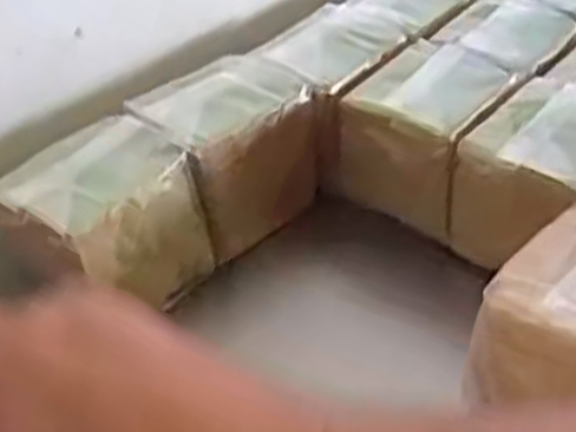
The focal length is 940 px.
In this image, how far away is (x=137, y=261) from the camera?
0.717m

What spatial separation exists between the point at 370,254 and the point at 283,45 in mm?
203

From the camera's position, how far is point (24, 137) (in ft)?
2.556

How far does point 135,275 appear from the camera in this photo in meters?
0.720

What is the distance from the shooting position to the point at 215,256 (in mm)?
792

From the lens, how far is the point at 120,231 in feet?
2.278

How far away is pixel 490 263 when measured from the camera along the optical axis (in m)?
0.771

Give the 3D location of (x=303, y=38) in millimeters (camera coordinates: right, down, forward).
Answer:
(14, -160, 848)

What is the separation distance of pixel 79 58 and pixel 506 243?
51.17 inches

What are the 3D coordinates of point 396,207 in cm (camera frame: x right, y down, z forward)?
(9.2, -0.8, 80.5)

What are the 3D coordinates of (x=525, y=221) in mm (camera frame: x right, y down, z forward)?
(183, 4, 726)

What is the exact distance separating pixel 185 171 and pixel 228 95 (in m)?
0.086

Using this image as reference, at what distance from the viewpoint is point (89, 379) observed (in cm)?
23.2

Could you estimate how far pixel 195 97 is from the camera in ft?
2.499

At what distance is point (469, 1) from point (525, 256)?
1.272 feet

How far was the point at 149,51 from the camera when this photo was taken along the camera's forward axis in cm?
199.8

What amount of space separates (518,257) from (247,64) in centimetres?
30.1

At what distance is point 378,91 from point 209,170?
16.1cm
